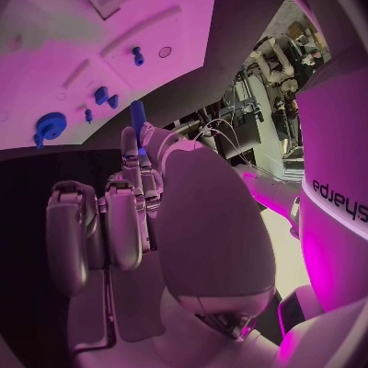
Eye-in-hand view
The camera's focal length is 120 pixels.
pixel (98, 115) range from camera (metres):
0.223
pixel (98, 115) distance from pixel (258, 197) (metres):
0.545
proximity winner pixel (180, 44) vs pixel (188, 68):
pixel (180, 44)
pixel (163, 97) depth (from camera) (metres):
0.329
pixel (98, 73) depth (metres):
0.122
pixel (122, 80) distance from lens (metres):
0.166
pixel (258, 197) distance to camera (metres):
0.431
